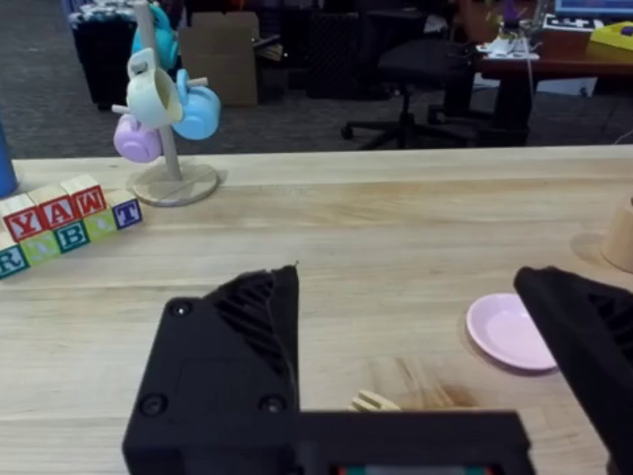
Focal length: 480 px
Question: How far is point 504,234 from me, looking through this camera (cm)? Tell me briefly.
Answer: In camera coordinates, point 504,234 has a depth of 50.8 cm.

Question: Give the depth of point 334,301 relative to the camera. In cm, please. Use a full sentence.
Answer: From the viewpoint of this photo, point 334,301 is 42.6 cm away.

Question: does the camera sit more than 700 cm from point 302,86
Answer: No.

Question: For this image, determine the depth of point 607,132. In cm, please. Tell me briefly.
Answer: The camera sees point 607,132 at a depth of 275.2 cm.

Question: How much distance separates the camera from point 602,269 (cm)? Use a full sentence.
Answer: In this image, the depth of point 602,269 is roughly 46.1 cm.

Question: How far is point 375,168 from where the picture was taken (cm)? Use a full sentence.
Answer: The distance from the camera to point 375,168 comes out to 62.6 cm.

